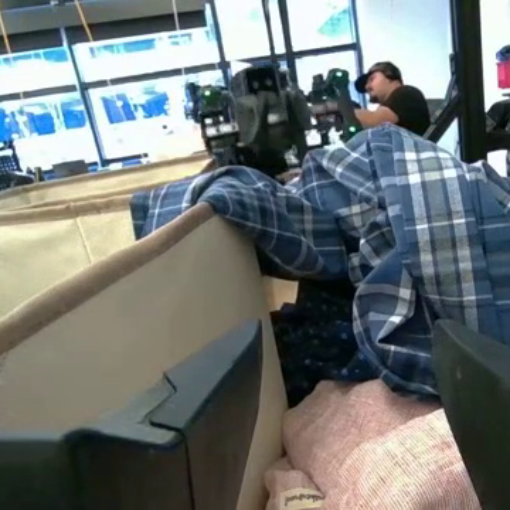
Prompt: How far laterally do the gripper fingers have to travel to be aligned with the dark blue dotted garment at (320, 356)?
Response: Maybe 0.1 centimeters to the left.

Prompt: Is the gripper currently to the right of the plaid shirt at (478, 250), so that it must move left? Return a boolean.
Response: false

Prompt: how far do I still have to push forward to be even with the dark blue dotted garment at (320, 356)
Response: 19.7 centimeters ahead.

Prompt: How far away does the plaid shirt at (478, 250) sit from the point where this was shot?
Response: About 28.0 centimeters from the camera.

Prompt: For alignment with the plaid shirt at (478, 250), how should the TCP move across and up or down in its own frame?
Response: Move 9.3 centimeters to the right and 3.4 centimeters down.

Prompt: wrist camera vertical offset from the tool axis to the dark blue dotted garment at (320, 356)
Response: Move 12.7 centimeters down.

